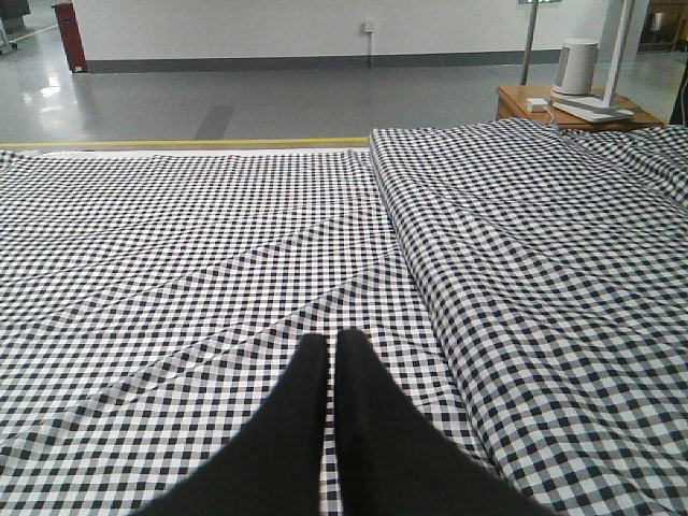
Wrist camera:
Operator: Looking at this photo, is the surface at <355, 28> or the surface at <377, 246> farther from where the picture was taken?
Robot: The surface at <355, 28>
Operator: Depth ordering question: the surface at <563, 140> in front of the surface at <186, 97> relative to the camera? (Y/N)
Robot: Y
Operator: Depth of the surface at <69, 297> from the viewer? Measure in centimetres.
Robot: Approx. 89.9 cm
